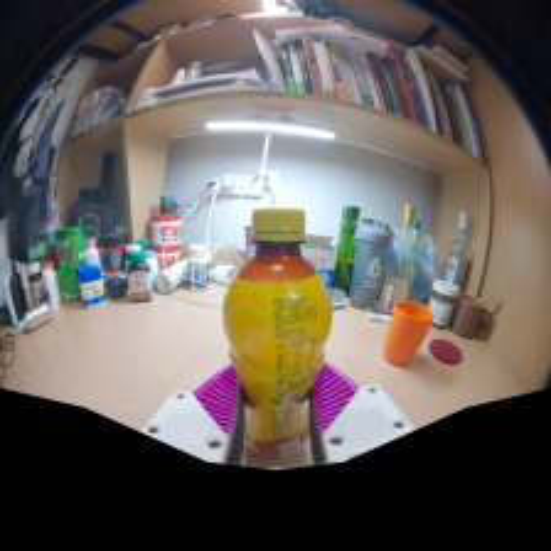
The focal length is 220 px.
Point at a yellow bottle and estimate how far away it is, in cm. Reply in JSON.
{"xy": [279, 313], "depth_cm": 8.4}
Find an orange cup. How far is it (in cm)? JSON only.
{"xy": [409, 323], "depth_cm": 26.6}
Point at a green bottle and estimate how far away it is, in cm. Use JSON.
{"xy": [348, 237], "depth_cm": 55.0}
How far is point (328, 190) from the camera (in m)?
0.71
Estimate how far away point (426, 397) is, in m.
0.21
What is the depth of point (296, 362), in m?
0.09
